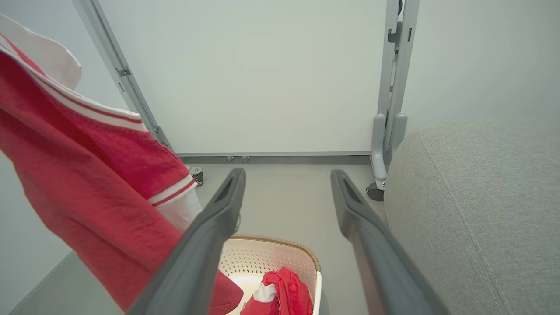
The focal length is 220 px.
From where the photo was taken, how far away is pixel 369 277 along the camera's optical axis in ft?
0.21

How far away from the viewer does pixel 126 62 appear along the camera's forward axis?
0.84m

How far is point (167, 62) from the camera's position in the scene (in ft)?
2.65

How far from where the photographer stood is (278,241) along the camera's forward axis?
496 millimetres

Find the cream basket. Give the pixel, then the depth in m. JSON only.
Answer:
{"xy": [276, 256], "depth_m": 0.522}

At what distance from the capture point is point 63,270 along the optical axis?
2.333ft

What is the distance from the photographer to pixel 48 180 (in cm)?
15.3

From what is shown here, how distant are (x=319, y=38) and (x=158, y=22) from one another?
0.56 m

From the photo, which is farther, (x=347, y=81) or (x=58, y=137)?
(x=347, y=81)

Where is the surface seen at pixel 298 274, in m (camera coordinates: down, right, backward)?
(0.287, 0.049, -0.524)

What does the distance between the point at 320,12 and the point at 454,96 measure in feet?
1.62

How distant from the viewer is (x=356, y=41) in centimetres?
64.2

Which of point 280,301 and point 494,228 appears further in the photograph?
point 280,301

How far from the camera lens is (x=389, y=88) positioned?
2.295 ft

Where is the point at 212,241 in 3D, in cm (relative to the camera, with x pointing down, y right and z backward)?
(2.9, -2.3, -7.4)

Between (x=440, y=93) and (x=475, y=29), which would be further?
(x=440, y=93)

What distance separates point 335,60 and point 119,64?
0.80m

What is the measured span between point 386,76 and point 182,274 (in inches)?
30.78
